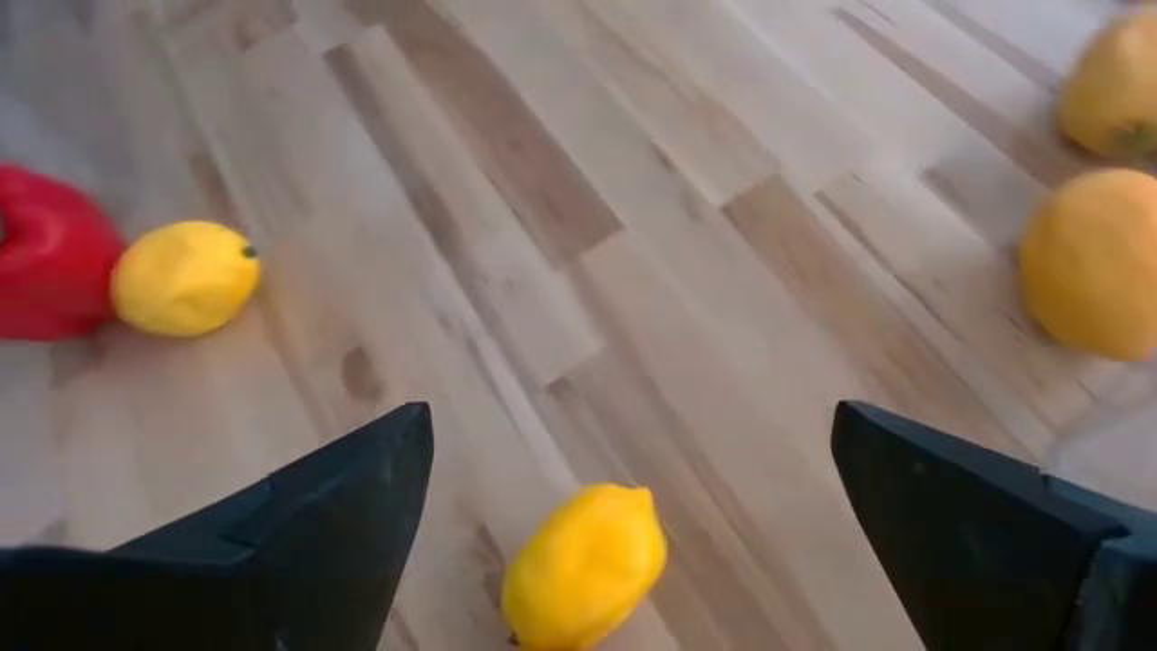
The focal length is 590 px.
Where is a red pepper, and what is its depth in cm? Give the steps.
Pixel: (62, 246)
Edges: (62, 183), (62, 337)
Size in pixels = 337 − 183 = 154 px
Real size ≈ 7.7 cm
Distance = focal length × real size ÷ size in pixels = 590 × 7.7 ÷ 154 = 29.5 cm
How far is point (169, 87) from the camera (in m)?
0.392
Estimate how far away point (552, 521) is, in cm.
21.9
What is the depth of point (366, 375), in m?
0.293
